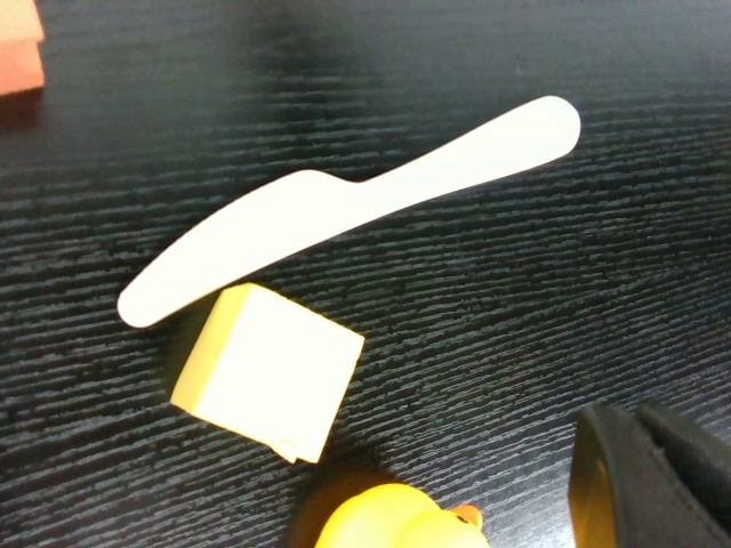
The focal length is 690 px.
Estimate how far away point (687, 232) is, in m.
0.292
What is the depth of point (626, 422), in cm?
10.2
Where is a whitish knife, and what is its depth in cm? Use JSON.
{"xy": [344, 206], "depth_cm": 22.1}
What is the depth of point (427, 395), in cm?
23.3
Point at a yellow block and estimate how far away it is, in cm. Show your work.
Pixel: (268, 370)
Edges: (240, 434), (302, 305)
Span in the image = √((302 − 240)² + (434 − 305)²) = 143 px
Real span ≈ 3.5 cm
Distance from the camera = focal length × real span ÷ span in the image = 690 × 3.5 ÷ 143 = 16.9 cm
